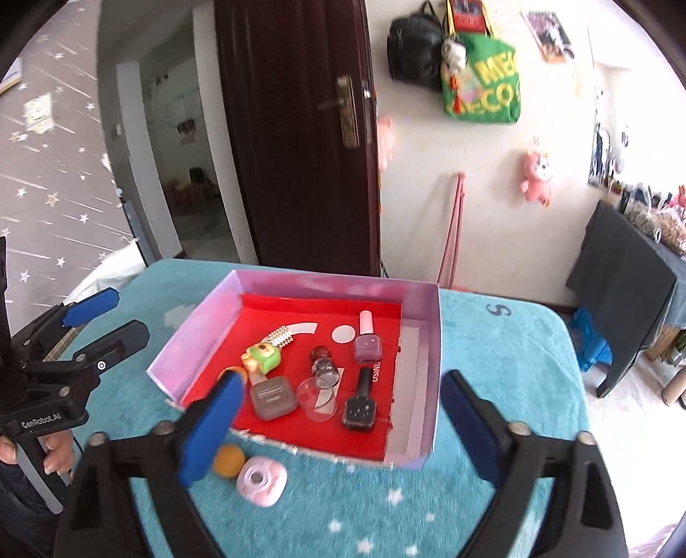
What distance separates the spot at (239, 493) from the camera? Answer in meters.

0.178 meters

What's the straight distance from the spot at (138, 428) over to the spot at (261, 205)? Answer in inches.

49.1 inches

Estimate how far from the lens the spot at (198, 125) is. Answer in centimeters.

337.1 centimeters

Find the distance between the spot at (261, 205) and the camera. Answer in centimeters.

133.3 centimeters

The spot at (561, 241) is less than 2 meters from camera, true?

yes

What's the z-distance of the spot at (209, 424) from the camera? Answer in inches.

2.8 inches

